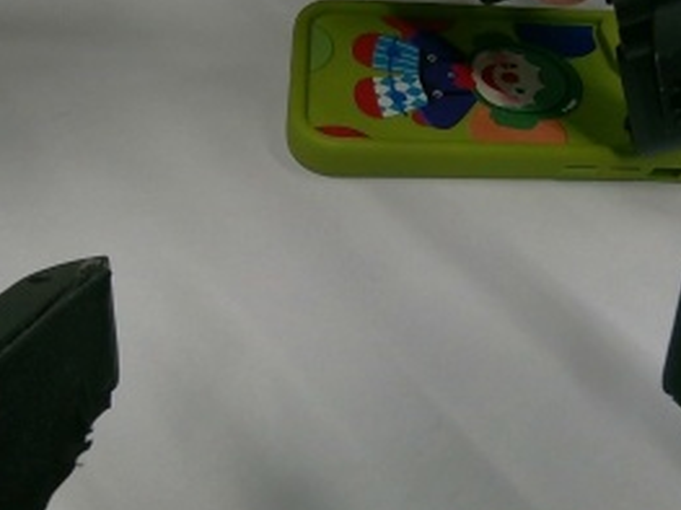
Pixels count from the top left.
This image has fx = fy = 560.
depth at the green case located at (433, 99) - 179 millimeters
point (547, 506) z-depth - 127 millimeters
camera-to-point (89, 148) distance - 177 millimeters
